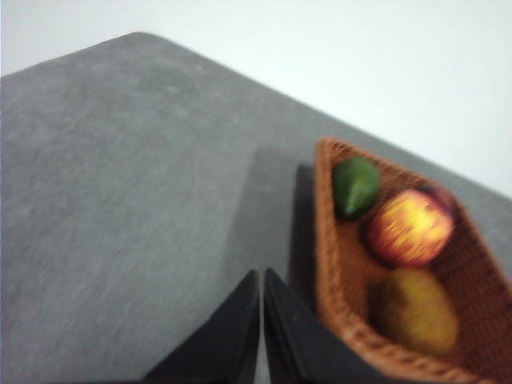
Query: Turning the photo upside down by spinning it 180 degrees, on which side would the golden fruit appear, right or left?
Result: left
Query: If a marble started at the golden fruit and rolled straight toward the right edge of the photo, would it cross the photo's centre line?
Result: no
